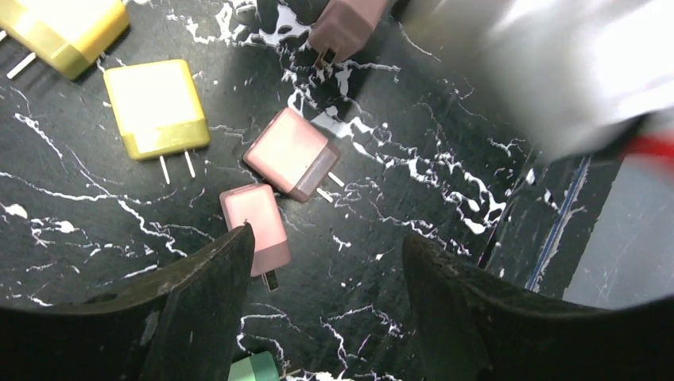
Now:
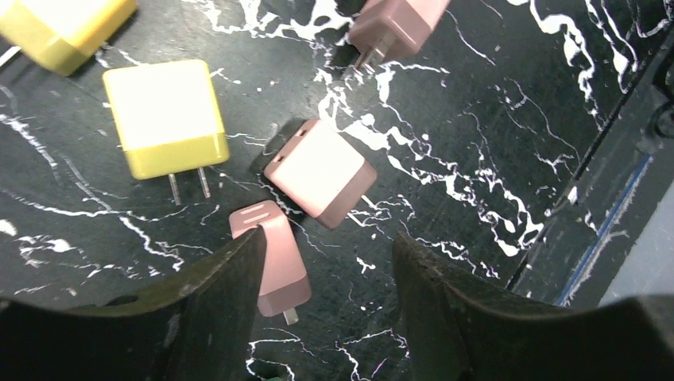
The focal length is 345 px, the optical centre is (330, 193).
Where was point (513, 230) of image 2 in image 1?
[477, 209]
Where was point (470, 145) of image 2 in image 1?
[427, 132]
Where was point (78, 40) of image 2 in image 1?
[82, 45]
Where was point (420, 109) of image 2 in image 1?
[378, 101]
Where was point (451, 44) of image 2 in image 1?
[400, 45]
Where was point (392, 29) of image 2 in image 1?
[340, 29]
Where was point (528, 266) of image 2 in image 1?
[498, 243]
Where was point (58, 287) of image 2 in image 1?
[64, 265]
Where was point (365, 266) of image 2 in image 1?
[341, 243]
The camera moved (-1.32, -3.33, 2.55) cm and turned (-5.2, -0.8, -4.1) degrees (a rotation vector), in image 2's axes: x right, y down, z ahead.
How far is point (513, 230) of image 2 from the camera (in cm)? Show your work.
Same point in image 1: (477, 209)
Lens distortion: small
Corrected for the turn = (477, 209) rotated by (5.2, 0.8, 4.1) degrees = (482, 188)
Parallax in y = 188 - 230 = -42 px
Pixels from centre = 188 - 193 = -5 px
Depth = (focal length · move down - pixels from centre · move ahead) / parallax = (345 · (-3.33) - (-5) · 2.55) / (-42) = (-1148.85 - (-12.75)) / (-42) = -1136.1 / (-42) = 27.0 cm
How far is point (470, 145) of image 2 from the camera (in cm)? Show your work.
Same point in image 1: (427, 132)
Lens distortion: small
Corrected for the turn = (427, 132) rotated by (5.2, 0.8, 4.1) degrees = (440, 106)
Parallax in y = 106 - 145 = -39 px
Pixels from centre = 106 - 193 = -87 px
Depth = (focal length · move down - pixels from centre · move ahead) / parallax = (345 · (-3.33) - (-87) · 2.55) / (-39) = (-1148.85 - (-221.85)) / (-39) = -927 / (-39) = 23.8 cm
